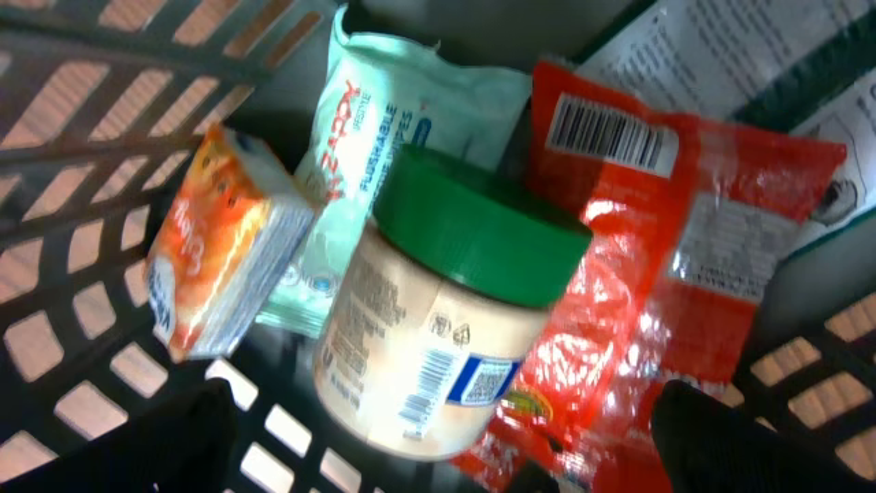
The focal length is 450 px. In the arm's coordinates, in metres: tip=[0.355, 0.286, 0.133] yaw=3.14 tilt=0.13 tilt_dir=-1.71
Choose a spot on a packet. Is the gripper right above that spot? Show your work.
Packet: at (238, 218)
Going straight down, the gripper lands at: (436, 345)
Gap right in the picture: about -0.064 m
Gap up in the picture: about 0.025 m
Picture right, in the arm's axes = (cos(yaw), sin(yaw)) = (cos(3.14), sin(3.14)) = (-1.000, 0.002)
Picture up, in the arm's axes = (-sin(yaw), cos(yaw)) = (-0.002, -1.000)
Move = gap right * picture right + gap up * picture up = -0.064 * (-1.000, 0.002) + 0.025 * (-0.002, -1.000) = (0.064, -0.025) m
Target = tip + move = (0.355, 0.286) + (0.064, -0.025) = (0.419, 0.261) m
Distance to move = sqrt(0.064^2 + (-0.025)^2) = 0.069 m
Lined up (within 0.02 m)? 0.069 >= 0.02, so no
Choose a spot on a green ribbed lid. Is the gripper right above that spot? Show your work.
Green ribbed lid: at (460, 218)
Going straight down, the gripper lands at: (436, 345)
Gap right in the picture: about 0.006 m
Gap up in the picture: about 0.034 m
Picture right, in the arm's axes = (cos(yaw), sin(yaw)) = (cos(3.14), sin(3.14)) = (-1.000, 0.002)
Picture up, in the arm's axes = (-sin(yaw), cos(yaw)) = (-0.002, -1.000)
Move = gap right * picture right + gap up * picture up = 0.006 * (-1.000, 0.002) + 0.034 * (-0.002, -1.000) = (-0.006, -0.034) m
Target = tip + move = (0.355, 0.286) + (-0.006, -0.034) = (0.349, 0.252) m
Distance to move = sqrt((-0.006)^2 + (-0.034)^2) = 0.035 m
Lined up (within 0.02 m)? 0.035 >= 0.02, so no
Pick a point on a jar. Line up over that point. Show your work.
Jar: at (470, 251)
Going straight down, the gripper lands at: (436, 345)
Gap right in the picture: about 0.009 m
Gap up in the picture: about 0.026 m
Picture right, in the arm's axes = (cos(yaw), sin(yaw)) = (cos(3.14), sin(3.14)) = (-1.000, 0.002)
Picture up, in the arm's axes = (-sin(yaw), cos(yaw)) = (-0.002, -1.000)
Move = gap right * picture right + gap up * picture up = 0.009 * (-1.000, 0.002) + 0.026 * (-0.002, -1.000) = (-0.009, -0.026) m
Target = tip + move = (0.355, 0.286) + (-0.009, -0.026) = (0.346, 0.260) m
Distance to move = sqrt((-0.009)^2 + (-0.026)^2) = 0.028 m
Lined up before moving (within 0.02 m)? 0.028 >= 0.02, so no
